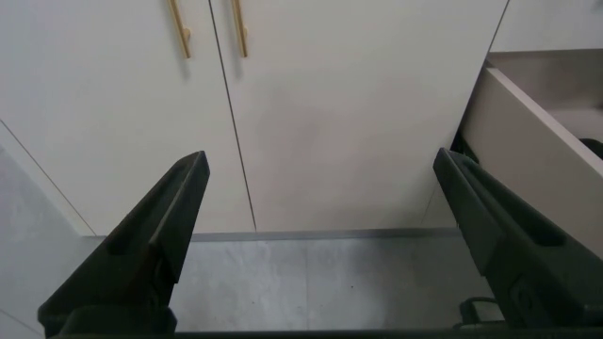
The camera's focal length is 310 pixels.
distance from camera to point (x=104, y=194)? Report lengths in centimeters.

That's 64 centimeters.

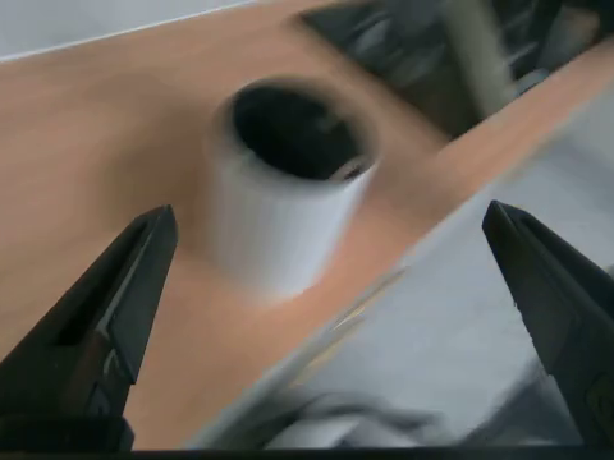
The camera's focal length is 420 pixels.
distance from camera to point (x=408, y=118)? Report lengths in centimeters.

That's 68 centimeters.

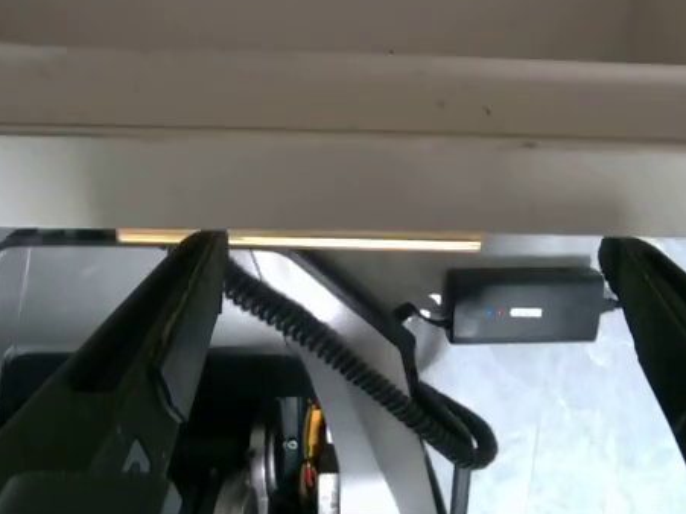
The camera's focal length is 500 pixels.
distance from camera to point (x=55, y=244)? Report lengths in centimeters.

That's 41 centimeters.

